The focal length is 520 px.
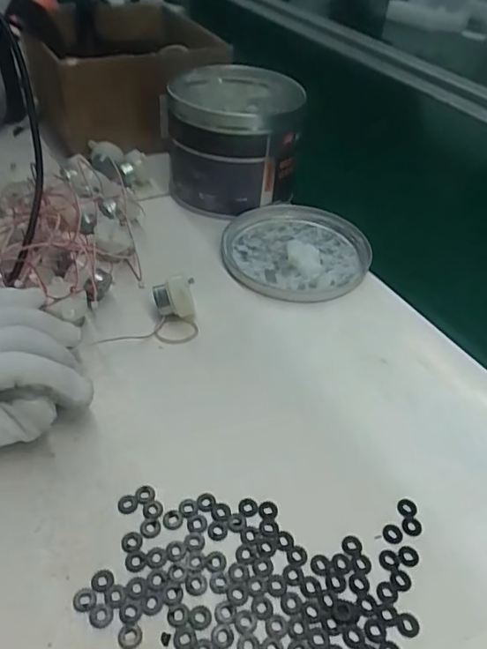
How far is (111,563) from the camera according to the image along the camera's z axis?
26.0 centimetres

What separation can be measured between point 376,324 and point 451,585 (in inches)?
7.29

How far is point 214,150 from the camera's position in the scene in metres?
0.451

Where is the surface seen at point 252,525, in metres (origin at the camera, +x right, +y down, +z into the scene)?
(0.005, 0.109, 0.281)

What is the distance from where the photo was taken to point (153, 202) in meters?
0.515

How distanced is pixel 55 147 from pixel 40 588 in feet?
1.561

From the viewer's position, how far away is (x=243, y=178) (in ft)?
1.574

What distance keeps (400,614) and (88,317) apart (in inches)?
10.82

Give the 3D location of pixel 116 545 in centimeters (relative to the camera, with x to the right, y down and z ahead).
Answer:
(-6.5, 11.3, 26.7)

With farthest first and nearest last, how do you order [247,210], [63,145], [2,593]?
[63,145] → [247,210] → [2,593]

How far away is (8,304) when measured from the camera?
328mm

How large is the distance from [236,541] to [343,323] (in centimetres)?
18.9

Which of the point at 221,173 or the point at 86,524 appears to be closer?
the point at 86,524

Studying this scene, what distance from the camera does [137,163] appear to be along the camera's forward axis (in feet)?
1.686

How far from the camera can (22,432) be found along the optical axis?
0.285m

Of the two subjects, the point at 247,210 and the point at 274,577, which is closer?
the point at 274,577

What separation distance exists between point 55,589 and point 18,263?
208 mm

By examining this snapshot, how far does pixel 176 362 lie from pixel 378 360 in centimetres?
14.5

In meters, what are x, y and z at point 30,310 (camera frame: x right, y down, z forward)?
(-0.135, -0.009, 0.329)

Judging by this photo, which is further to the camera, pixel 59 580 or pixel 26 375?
pixel 26 375

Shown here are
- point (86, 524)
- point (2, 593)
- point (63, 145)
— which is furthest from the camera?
point (63, 145)

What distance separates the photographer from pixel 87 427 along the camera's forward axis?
32.0 cm

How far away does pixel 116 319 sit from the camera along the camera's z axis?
15.53 inches
